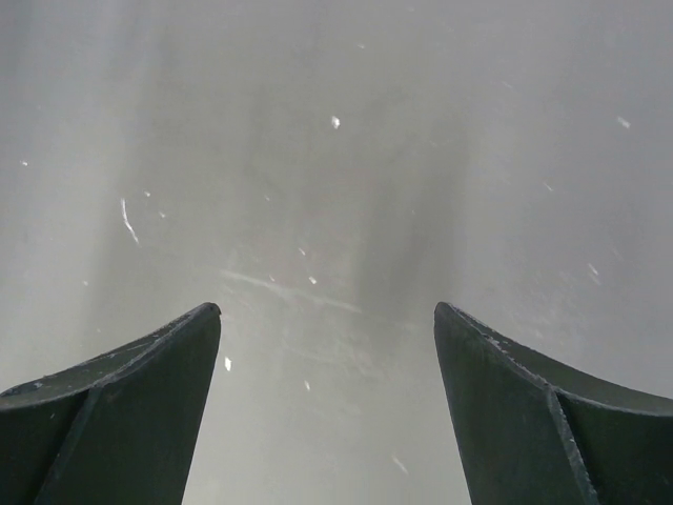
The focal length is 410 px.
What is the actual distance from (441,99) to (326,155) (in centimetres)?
8.2

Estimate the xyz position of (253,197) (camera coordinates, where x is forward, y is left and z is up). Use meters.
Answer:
(0.293, 0.059, 0.042)

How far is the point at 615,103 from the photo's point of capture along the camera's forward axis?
9.20 inches

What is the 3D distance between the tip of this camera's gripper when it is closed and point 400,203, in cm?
13.7

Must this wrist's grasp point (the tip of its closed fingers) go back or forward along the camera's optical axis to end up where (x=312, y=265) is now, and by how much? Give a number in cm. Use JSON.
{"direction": "forward", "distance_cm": 13.3}

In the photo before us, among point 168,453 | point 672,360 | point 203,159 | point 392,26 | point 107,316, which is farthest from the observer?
point 107,316

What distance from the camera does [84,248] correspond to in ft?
1.10

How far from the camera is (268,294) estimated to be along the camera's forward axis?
29.0 cm

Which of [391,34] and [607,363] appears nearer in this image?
[607,363]

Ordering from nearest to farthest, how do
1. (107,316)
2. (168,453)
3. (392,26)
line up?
(168,453) → (392,26) → (107,316)

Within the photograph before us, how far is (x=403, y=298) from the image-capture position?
0.27m

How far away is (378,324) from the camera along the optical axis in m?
0.27

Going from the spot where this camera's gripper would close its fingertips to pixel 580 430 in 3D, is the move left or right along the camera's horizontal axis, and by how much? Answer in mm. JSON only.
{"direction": "right", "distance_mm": 42}

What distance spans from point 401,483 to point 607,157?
236 mm

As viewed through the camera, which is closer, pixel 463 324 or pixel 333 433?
pixel 463 324

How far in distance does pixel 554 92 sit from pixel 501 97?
30 mm

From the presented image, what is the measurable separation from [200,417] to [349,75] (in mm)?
232

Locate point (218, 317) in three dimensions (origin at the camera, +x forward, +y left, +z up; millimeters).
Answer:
(145, 42, -22)

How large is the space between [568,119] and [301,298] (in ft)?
0.65

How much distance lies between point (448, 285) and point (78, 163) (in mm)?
308

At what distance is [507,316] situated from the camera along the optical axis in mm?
249

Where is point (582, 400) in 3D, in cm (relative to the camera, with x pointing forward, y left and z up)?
(6.7, -4.0, -2.4)

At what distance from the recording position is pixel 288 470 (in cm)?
28.7

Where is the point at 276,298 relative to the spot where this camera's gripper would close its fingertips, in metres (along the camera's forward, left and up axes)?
(0.140, 0.039, -0.009)

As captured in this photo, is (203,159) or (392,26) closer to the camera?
(392,26)

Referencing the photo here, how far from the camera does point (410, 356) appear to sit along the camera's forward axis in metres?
0.26

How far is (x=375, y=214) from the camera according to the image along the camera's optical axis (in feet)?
0.89
